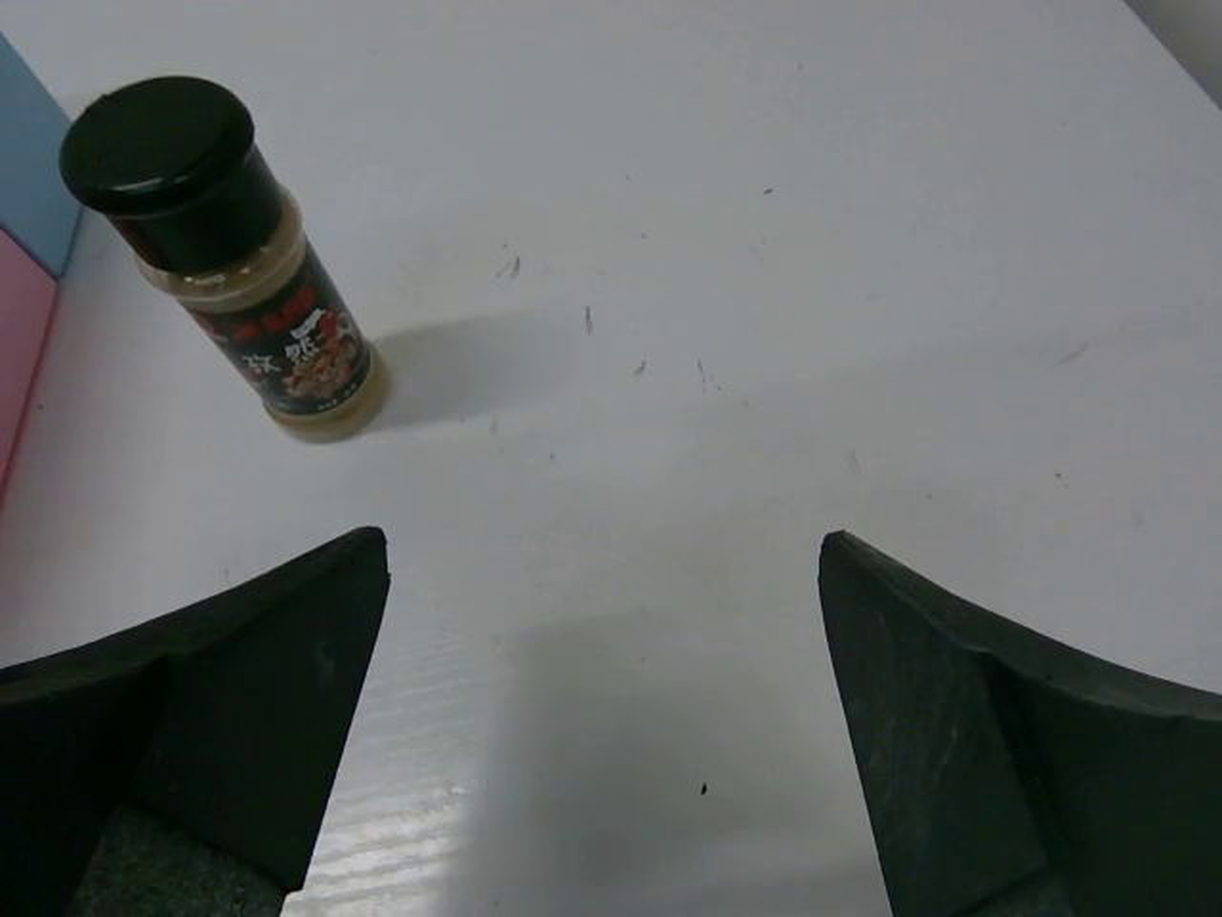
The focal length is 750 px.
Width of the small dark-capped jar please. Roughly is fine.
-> 0.04 metres.
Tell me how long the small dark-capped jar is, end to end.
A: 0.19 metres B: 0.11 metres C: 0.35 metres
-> B
